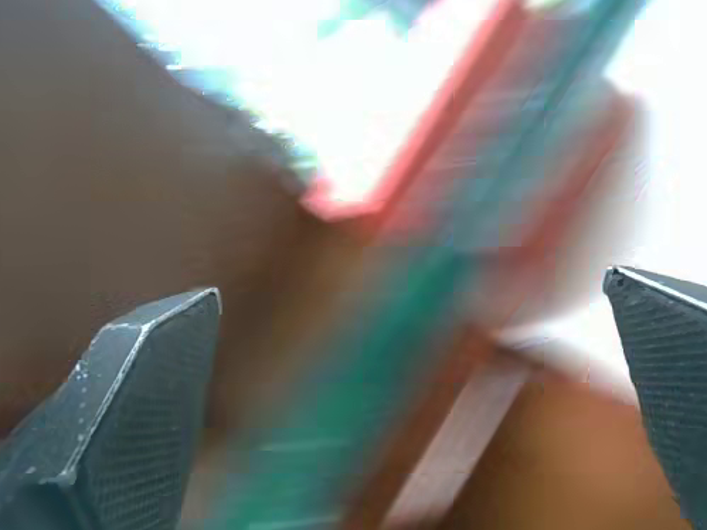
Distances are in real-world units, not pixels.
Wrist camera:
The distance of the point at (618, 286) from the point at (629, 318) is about 0.007m.
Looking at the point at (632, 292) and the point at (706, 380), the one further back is the point at (632, 292).
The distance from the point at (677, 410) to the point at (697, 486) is 0.011m.
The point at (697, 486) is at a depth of 0.078m.
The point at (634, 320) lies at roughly 0.095m from the camera.
